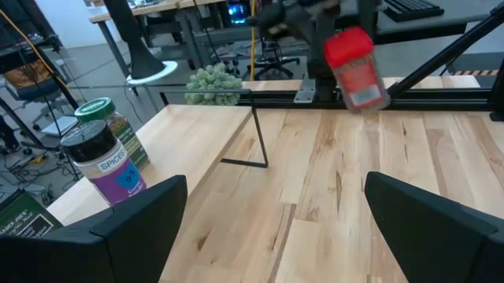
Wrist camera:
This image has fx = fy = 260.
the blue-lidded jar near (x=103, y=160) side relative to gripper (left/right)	left
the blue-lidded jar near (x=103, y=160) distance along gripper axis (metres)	0.133
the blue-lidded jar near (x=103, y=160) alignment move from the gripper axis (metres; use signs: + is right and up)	[-0.160, -0.046]
